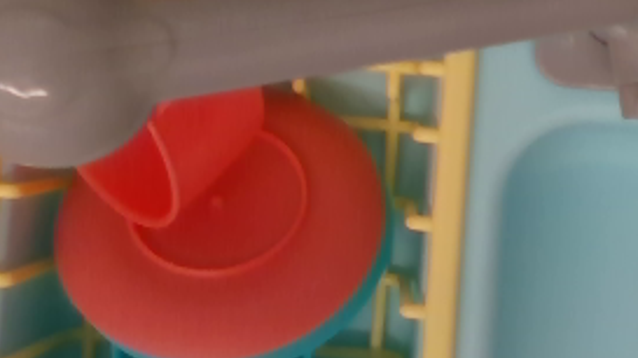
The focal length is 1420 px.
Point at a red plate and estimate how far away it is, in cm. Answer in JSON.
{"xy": [223, 286], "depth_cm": 40.7}
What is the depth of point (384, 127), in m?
0.46
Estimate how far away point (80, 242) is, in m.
0.42
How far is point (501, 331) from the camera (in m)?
0.47
